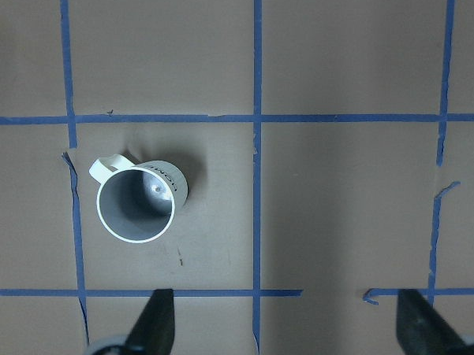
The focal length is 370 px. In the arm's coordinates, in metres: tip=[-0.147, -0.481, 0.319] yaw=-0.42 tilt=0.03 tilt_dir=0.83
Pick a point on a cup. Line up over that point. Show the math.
Cup: at (140, 197)
Where the gripper would land: (263, 190)
Offset right in the picture ≈ -0.162 m
Offset up in the picture ≈ -0.005 m
Picture right, in the arm's axes = (cos(yaw), sin(yaw)) = (cos(-0.42), sin(-0.42)) = (0.913, -0.408)
Picture up, in the arm's axes = (-sin(yaw), cos(yaw)) = (0.408, 0.913)
Move = offset right × picture right + offset up × picture up = -0.162 × (0.913, -0.408) + (-0.005) × (0.408, 0.913) = (-0.150, 0.062) m
Target = tip + move = (-0.147, -0.481) + (-0.150, 0.062) = (-0.297, -0.419) m
Length of the move = √((-0.150)² + 0.062²) = 0.162 m
Already lined up (within 0.02 m)? 0.162 ≥ 0.02, so no
